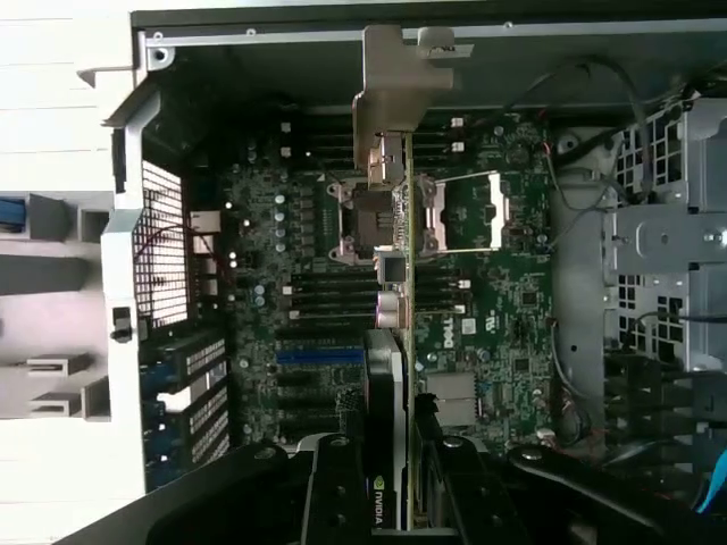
What depth does the camera see point (180, 405) at?
=> I'd say 29.0cm.
What depth does the camera see point (144, 27) at?
=> I'd say 23.6cm.
What depth does the camera see the plain grey bracket at pixel (392, 95) at?
=> I'd say 12.1cm.
What depth does the camera see point (297, 184) at?
=> I'd say 38.8cm.
What depth does the camera see point (499, 506) at?
=> I'd say 7.9cm.
What depth does the camera see point (303, 360) at?
=> I'd say 38.7cm.
